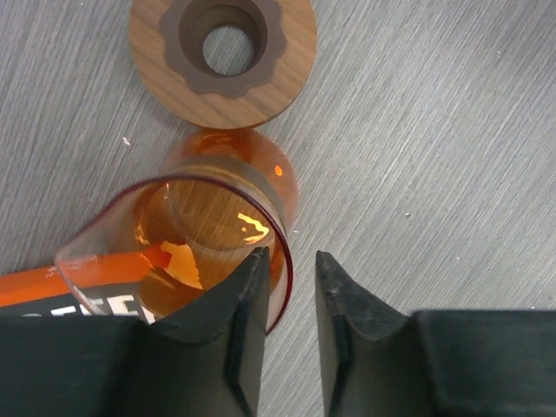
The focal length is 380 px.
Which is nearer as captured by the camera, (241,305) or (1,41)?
(241,305)

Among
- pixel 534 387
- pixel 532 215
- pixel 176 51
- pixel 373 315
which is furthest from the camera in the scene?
pixel 532 215

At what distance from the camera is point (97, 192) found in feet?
0.83

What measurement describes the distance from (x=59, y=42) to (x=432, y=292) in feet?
0.97

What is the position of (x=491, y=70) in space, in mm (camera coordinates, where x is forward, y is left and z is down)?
(234, -137, -89)

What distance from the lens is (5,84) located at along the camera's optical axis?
0.769 feet

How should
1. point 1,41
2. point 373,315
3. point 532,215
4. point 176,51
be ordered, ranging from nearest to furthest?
point 373,315 < point 176,51 < point 1,41 < point 532,215

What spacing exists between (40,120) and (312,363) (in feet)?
0.83

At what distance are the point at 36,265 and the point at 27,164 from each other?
70 mm

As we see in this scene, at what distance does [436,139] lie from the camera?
0.804ft

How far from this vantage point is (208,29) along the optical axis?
0.730 feet

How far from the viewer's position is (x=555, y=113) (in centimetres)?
24.1

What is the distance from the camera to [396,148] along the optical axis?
24.6 centimetres

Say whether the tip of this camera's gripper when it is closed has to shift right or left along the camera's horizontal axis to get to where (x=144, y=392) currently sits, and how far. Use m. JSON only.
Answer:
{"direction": "left", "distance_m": 0.020}

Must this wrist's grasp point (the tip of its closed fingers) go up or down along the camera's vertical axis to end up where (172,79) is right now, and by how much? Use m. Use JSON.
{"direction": "up", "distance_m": 0.086}

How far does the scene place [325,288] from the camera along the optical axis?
0.10 m

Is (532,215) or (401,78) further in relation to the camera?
(532,215)

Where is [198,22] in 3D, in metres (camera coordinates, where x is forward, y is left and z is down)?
(0.211, 0.044, -0.104)

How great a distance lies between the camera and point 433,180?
252 mm

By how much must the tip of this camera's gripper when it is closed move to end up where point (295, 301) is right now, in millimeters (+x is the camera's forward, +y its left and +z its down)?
(126, -8, 50)

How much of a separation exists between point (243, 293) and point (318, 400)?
24.5cm

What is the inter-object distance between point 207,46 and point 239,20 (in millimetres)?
26

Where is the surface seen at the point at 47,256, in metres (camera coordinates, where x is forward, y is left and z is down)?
(0.264, 0.158, 0.033)

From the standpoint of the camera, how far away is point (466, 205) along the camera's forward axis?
0.26 m

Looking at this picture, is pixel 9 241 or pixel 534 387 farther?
pixel 9 241

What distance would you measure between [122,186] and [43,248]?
72mm

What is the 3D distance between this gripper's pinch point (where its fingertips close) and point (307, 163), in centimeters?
11.2
